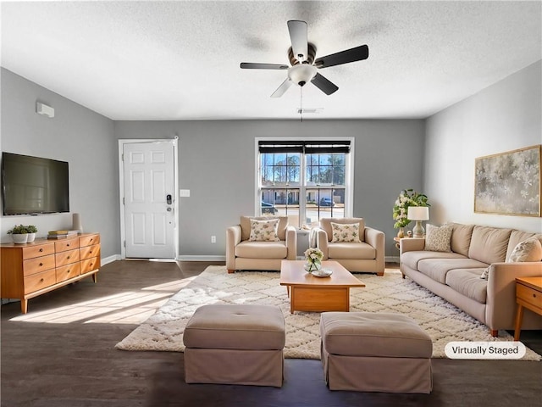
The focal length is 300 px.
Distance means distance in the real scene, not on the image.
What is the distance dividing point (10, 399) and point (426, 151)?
608 centimetres

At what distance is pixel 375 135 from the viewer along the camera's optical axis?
5.58m

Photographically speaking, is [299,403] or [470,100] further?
[470,100]

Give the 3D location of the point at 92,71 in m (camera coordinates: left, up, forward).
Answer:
(2.01, 1.49, 3.42)

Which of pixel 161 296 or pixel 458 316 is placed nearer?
pixel 458 316

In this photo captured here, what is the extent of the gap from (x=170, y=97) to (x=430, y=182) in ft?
14.8

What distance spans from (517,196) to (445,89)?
160cm

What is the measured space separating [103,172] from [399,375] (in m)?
5.31

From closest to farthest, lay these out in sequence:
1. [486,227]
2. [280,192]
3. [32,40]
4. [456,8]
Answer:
1. [456,8]
2. [32,40]
3. [486,227]
4. [280,192]

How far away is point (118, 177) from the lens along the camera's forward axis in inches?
224

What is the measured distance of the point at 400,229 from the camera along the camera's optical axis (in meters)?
4.97

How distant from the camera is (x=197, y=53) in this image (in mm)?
2992

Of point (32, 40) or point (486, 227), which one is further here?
point (486, 227)

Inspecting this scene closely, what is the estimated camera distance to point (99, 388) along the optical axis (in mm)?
1923

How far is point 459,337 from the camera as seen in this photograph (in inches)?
102

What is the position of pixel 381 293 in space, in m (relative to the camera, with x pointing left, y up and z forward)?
(-1.36, -1.11, 3.73)

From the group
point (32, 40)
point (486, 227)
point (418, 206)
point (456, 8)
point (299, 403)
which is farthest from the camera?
point (418, 206)

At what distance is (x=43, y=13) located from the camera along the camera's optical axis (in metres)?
2.31

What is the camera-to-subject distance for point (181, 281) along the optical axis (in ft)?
14.0

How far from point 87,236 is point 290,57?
11.2 ft

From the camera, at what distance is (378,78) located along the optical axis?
359 centimetres

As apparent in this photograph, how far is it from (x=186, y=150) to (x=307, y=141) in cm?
226

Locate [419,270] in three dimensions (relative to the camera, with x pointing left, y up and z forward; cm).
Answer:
(-186, -83, 378)
